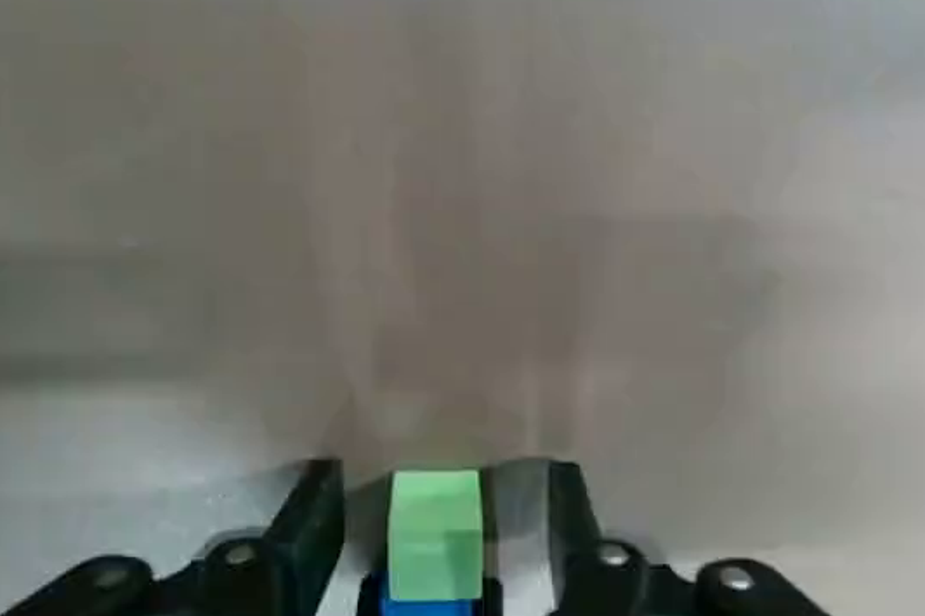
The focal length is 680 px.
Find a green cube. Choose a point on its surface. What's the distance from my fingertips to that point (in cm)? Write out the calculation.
Where the fingertips would meet: at (449, 493), depth ≈ 15.6 cm
Green cube: at (434, 504), depth ≈ 14.4 cm
Forward = object depth − fingertip depth = 14.4 − 15.6 = -1.2 cm
Right of the fingertips ≈ -0.3 cm
Down from the fingertips ≈ -0.2 cm
Distance = √(forward² + right² + down²) = √((-1.2)² + (-0.3)² + (-0.2)²) = 1.3 cm
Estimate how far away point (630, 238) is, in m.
0.14
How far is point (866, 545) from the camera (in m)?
0.17
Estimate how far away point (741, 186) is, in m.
0.14
